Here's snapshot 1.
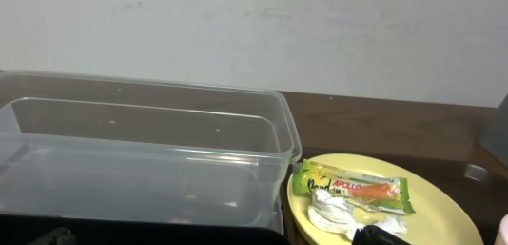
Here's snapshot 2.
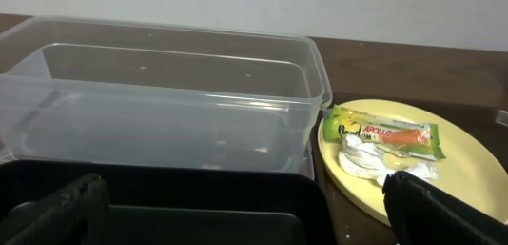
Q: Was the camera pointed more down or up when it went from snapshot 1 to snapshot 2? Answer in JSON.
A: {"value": "down"}
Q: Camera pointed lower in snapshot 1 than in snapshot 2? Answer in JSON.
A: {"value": "no"}
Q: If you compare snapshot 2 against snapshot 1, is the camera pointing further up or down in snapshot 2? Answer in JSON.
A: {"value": "down"}
